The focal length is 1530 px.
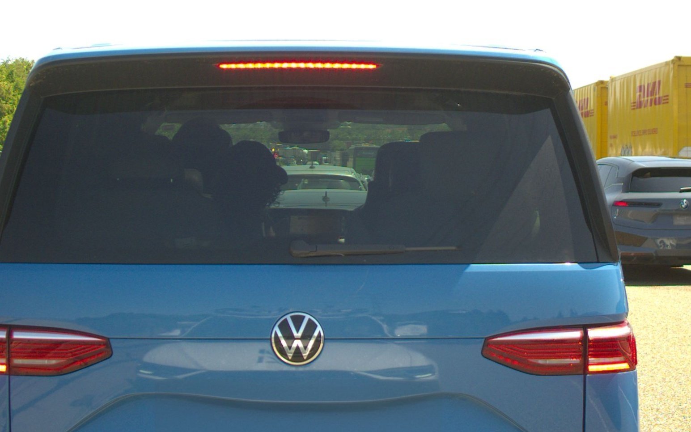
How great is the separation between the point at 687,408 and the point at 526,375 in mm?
6290

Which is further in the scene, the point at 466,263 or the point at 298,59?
the point at 298,59

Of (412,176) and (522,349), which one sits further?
(412,176)

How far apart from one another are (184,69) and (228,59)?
2.06 ft

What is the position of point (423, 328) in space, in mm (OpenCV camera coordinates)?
(191, 275, 3758)

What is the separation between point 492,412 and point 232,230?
0.84 m

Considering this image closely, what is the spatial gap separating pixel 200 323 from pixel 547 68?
1.14 meters

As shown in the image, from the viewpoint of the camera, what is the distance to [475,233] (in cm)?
382

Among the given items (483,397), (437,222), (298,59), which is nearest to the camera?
(483,397)

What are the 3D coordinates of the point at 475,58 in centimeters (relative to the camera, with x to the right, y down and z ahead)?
(35, -43, 416)

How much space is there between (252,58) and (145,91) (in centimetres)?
66

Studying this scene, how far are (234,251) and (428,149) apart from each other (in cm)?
56

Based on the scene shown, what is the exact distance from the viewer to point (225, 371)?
376 cm

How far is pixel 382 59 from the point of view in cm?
425

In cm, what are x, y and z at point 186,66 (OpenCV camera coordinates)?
(-40, -37, 385)

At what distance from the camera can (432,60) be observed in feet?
13.8

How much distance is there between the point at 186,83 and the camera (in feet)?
12.4

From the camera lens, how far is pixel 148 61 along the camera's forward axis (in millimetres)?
3895

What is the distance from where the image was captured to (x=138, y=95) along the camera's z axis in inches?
150

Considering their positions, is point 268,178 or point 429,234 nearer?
point 429,234

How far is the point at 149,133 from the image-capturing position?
3.86 m

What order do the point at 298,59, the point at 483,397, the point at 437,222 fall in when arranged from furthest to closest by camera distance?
the point at 298,59 → the point at 437,222 → the point at 483,397

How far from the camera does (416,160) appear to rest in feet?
12.6
